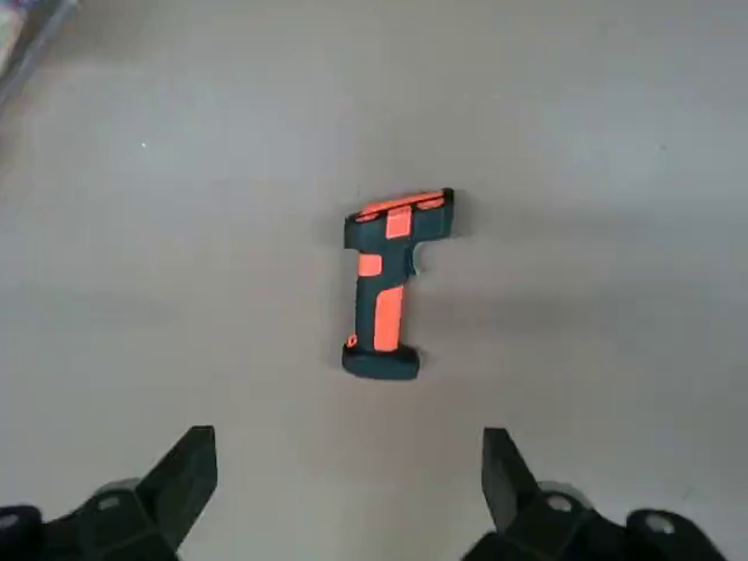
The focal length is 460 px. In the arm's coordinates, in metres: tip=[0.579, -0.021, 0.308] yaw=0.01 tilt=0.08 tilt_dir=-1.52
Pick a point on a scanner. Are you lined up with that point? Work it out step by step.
Scanner: pixel (386, 281)
Where the gripper would land: (371, 281)
Gap right in the picture: about 0.014 m
Gap up in the picture: about 0.001 m
Picture right, in the arm's axes = (cos(yaw), sin(yaw)) = (cos(0.01), sin(0.01)) = (1.000, 0.010)
Picture up, in the arm's axes = (-sin(yaw), cos(yaw)) = (-0.010, 1.000)
Move = gap right * picture right + gap up * picture up = 0.014 * (1.000, 0.010) + 0.001 * (-0.010, 1.000) = (0.014, 0.001) m
Goal = tip + move = (0.579, -0.021) + (0.014, 0.001) = (0.593, -0.020) m
Distance to move = sqrt(0.014^2 + 0.001^2) = 0.014 m
Lined up (within 0.02 m)? 0.014 < 0.02, so yes
